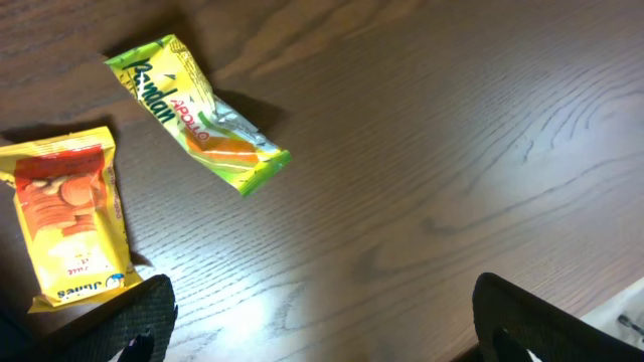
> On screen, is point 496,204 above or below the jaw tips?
above
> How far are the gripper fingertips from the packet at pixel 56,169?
19.5 cm
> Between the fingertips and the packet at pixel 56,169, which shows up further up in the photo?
the packet at pixel 56,169
